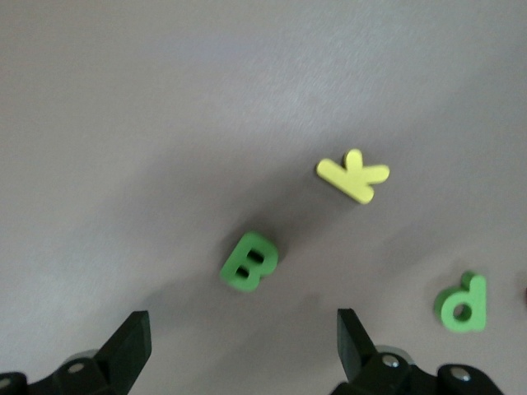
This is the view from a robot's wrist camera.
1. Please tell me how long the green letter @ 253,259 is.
33 millimetres
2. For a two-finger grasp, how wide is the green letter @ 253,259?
24 millimetres
